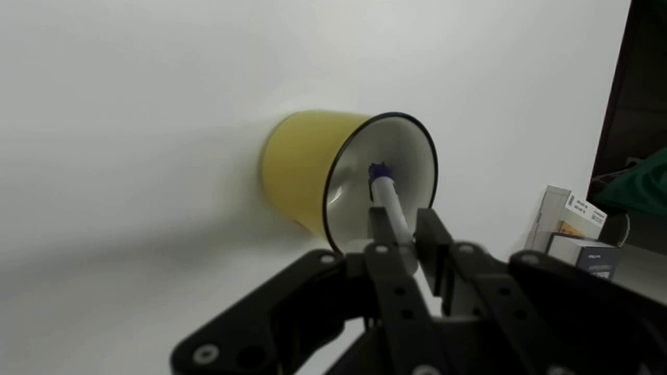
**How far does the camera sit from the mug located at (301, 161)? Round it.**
Around 23 cm.

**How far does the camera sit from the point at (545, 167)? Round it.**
Around 56 cm.

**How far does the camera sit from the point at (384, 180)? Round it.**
Around 20 cm.

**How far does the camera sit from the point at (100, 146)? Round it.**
Around 21 cm.

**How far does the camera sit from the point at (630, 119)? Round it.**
Around 249 cm.

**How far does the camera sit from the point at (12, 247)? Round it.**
Around 20 cm.

